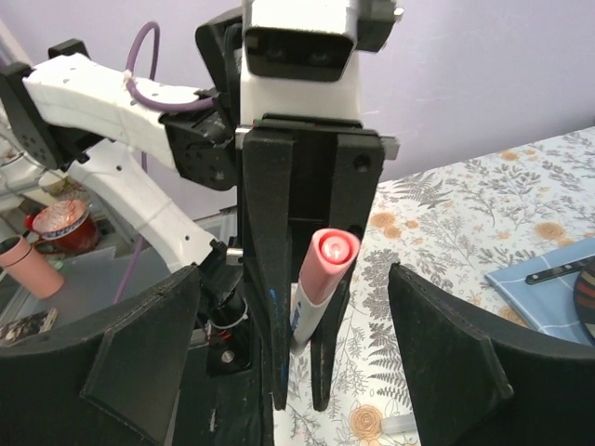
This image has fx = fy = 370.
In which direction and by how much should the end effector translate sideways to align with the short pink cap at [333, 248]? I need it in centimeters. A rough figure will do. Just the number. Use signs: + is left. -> -1
